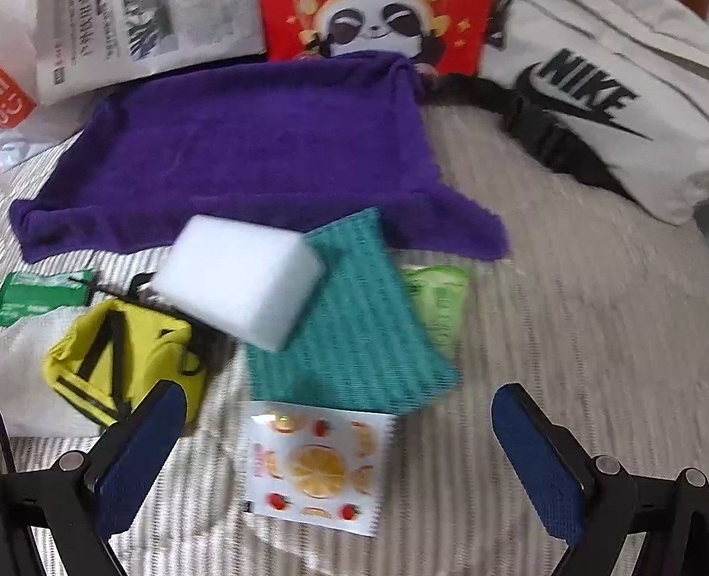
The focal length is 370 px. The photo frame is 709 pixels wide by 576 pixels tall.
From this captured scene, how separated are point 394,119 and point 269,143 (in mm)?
111

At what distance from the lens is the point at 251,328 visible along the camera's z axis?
5.93 inches

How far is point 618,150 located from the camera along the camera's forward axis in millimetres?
246

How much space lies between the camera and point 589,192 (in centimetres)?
27.2

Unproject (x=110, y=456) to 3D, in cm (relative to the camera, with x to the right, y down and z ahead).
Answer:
(-5.5, 3.9, 6.3)

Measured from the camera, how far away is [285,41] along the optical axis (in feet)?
1.011

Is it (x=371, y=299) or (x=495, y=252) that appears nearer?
(x=371, y=299)

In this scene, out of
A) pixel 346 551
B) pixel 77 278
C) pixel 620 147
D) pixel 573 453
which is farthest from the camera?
pixel 620 147

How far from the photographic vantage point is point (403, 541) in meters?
0.146

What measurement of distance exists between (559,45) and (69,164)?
468 mm

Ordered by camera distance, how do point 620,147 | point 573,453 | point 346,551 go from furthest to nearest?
point 620,147 > point 346,551 > point 573,453

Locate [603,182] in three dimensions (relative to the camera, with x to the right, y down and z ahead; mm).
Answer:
(233, -96, 273)

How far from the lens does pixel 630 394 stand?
0.585 feet

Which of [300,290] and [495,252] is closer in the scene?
[300,290]

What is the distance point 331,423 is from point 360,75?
318mm

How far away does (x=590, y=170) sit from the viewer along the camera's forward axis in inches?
10.65

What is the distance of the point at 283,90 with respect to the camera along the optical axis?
32.9 centimetres

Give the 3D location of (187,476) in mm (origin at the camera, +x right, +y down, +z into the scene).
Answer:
(-86, 99, 159)

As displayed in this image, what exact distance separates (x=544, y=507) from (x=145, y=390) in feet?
0.565

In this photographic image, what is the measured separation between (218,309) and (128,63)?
34.5 cm

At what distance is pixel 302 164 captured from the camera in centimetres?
27.4

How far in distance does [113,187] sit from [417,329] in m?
0.292

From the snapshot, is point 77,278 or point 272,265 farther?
point 77,278
